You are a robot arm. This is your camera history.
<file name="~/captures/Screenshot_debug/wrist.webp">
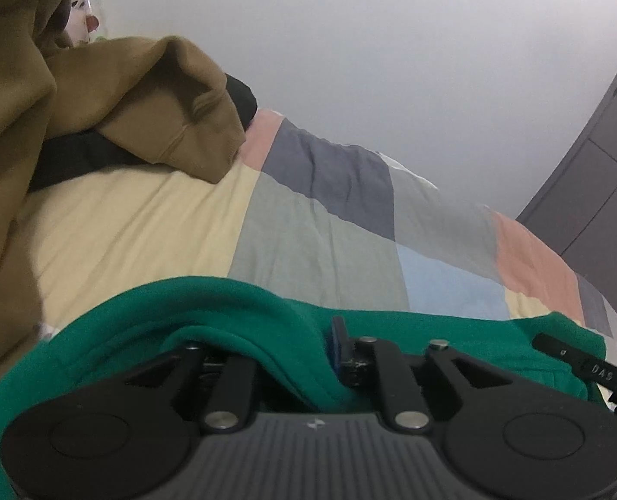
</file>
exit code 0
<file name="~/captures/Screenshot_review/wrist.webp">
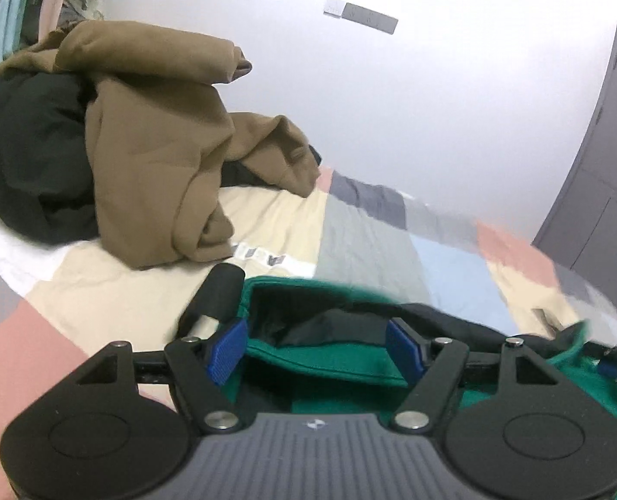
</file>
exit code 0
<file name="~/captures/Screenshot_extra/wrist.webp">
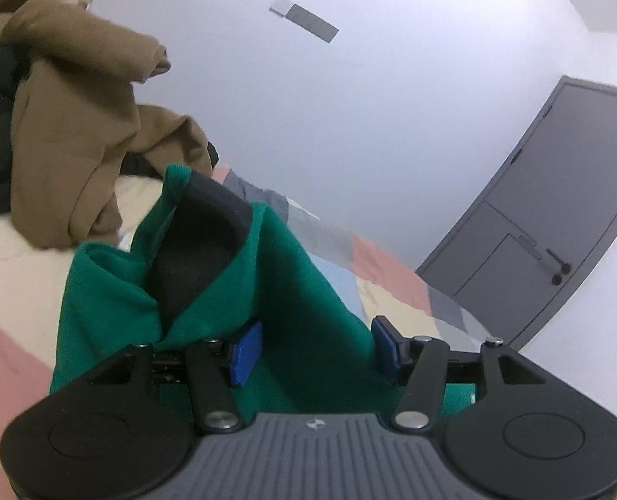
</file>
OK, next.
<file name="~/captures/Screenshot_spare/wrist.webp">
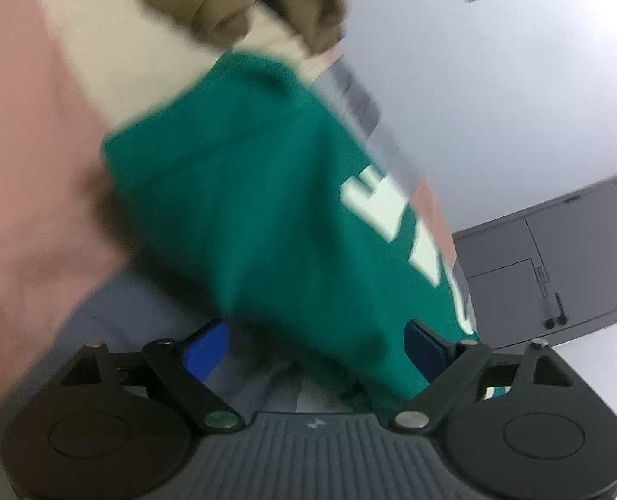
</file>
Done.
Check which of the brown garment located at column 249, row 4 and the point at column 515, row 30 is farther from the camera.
The point at column 515, row 30
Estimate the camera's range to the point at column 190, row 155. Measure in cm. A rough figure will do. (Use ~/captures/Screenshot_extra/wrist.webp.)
~56 centimetres
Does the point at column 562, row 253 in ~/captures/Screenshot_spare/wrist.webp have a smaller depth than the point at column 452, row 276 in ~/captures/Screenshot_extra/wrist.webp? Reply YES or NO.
YES
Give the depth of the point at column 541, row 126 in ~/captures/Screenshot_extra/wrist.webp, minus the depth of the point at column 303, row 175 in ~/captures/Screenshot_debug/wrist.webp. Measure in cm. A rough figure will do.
116 centimetres
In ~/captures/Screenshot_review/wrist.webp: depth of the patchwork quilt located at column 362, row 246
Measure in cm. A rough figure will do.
~48 centimetres
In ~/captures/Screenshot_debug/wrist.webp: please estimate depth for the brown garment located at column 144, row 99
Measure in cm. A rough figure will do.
~26 centimetres
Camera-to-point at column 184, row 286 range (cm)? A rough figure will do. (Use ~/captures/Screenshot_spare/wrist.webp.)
~18 centimetres
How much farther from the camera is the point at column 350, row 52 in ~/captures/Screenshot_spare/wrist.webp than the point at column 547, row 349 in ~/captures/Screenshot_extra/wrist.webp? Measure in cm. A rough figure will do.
31 centimetres
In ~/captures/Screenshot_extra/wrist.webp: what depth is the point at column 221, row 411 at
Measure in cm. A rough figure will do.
~6 centimetres
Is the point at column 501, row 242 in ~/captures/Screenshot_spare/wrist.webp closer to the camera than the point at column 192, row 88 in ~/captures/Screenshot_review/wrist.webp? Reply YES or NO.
NO
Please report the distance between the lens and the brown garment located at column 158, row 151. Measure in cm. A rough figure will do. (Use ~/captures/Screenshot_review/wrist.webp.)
~33 centimetres
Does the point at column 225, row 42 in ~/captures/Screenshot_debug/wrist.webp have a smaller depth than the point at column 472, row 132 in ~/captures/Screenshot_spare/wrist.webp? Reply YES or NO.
YES
